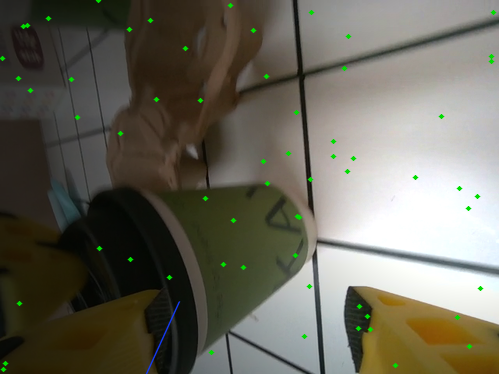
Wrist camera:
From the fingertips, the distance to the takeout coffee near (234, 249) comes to 42 millimetres.
